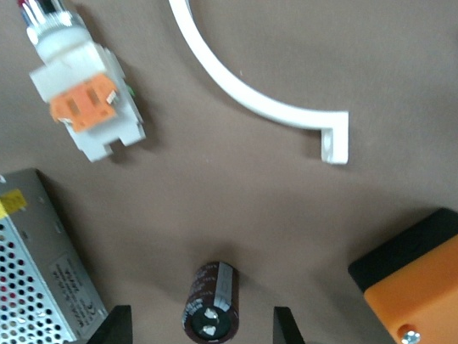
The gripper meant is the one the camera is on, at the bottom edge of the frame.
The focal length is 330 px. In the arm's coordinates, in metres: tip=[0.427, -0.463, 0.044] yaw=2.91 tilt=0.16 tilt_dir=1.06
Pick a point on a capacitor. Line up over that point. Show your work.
Capacitor: pixel (211, 312)
Where the gripper would land: (201, 330)
Offset right in the picture: about 0.006 m
Offset up in the picture: about 0.011 m
Picture right, in the arm's axes = (cos(yaw), sin(yaw)) = (cos(2.91), sin(2.91)) = (-0.973, 0.230)
Picture up, in the arm's axes = (-sin(yaw), cos(yaw)) = (-0.230, -0.973)
Move = offset right * picture right + offset up * picture up = 0.006 * (-0.973, 0.230) + 0.011 * (-0.230, -0.973) = (-0.008, -0.009) m
New position = tip + move = (0.427, -0.463) + (-0.008, -0.009) = (0.419, -0.472) m
Distance to move = sqrt((-0.008)^2 + (-0.009)^2) = 0.012 m
Lined up already (within 0.02 m)? 0.012 < 0.02, so yes
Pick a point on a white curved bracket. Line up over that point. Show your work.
White curved bracket: pixel (332, 123)
Where the gripper would land: (201, 330)
Offset right in the picture: about 0.065 m
Offset up in the picture: about 0.101 m
Picture right, in the arm's axes = (cos(yaw), sin(yaw)) = (cos(2.91), sin(2.91)) = (-0.973, 0.230)
Picture up, in the arm's axes = (-sin(yaw), cos(yaw)) = (-0.230, -0.973)
Move = offset right * picture right + offset up * picture up = 0.065 * (-0.973, 0.230) + 0.101 * (-0.230, -0.973) = (-0.086, -0.083) m
New position = tip + move = (0.427, -0.463) + (-0.086, -0.083) = (0.341, -0.546) m
Distance to move = sqrt((-0.086)^2 + (-0.083)^2) = 0.120 m
Lined up already (within 0.02 m)? 0.120 >= 0.02, so no
